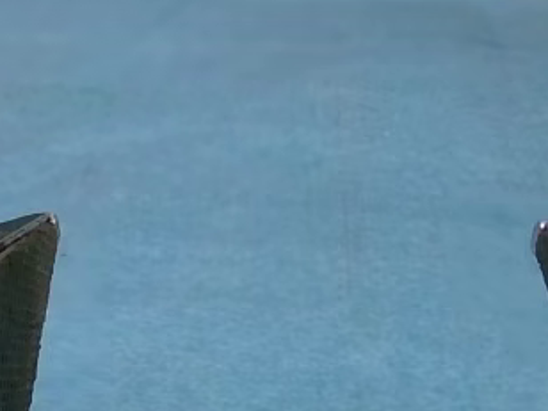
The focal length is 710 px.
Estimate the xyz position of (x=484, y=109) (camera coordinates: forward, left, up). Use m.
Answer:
(0.260, -0.075, 0.035)

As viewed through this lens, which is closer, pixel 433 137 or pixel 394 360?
pixel 394 360

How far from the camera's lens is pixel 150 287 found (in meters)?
0.184

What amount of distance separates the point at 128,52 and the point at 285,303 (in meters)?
0.141

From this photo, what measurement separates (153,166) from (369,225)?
0.229ft

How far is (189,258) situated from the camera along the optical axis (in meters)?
0.193

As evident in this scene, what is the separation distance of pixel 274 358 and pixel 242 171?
0.072 m

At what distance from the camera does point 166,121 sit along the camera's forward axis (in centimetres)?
24.3

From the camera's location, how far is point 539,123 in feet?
0.843

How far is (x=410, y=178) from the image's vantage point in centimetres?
22.6

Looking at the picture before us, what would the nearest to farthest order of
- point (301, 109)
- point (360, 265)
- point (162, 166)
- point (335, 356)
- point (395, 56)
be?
point (335, 356), point (360, 265), point (162, 166), point (301, 109), point (395, 56)

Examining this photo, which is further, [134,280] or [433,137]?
[433,137]

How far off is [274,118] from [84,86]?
0.072m

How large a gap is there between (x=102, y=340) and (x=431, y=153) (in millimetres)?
125

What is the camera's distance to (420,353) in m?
0.175

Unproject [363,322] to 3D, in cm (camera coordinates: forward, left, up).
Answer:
(18.1, -2.2, -2.9)

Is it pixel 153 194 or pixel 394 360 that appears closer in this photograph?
pixel 394 360

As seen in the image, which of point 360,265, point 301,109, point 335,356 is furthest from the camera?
point 301,109

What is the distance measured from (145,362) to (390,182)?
0.324 ft

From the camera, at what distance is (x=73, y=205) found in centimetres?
20.5

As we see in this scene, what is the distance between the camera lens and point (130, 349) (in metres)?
0.168

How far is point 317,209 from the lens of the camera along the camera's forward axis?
213 millimetres

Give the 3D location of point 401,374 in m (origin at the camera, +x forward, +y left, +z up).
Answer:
(0.169, -0.029, -0.039)
